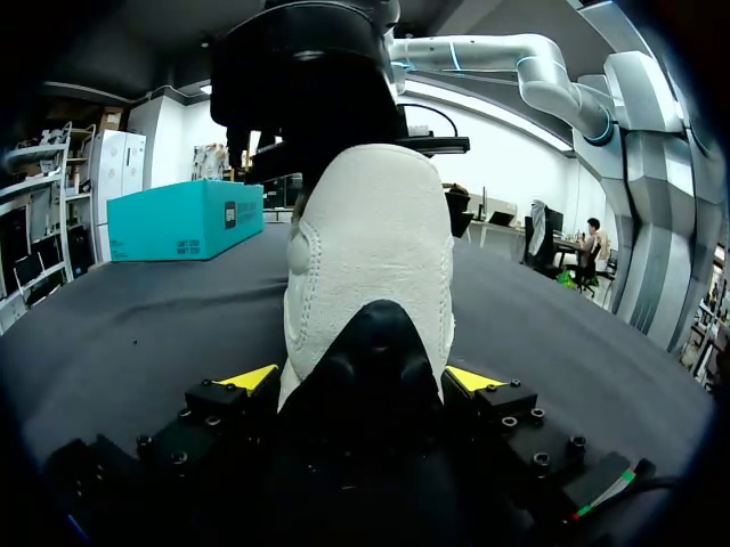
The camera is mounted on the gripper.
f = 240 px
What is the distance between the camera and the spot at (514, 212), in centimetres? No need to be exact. 323 centimetres, roughly.
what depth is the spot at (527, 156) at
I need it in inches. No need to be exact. Roughly 118 inches from the viewpoint.
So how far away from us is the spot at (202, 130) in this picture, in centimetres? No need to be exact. It's about 245 centimetres away.
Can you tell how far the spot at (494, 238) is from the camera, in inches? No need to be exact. Roughly 127 inches.
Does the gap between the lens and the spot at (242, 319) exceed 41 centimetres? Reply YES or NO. NO
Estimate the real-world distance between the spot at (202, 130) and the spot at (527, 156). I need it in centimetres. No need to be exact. 519 centimetres
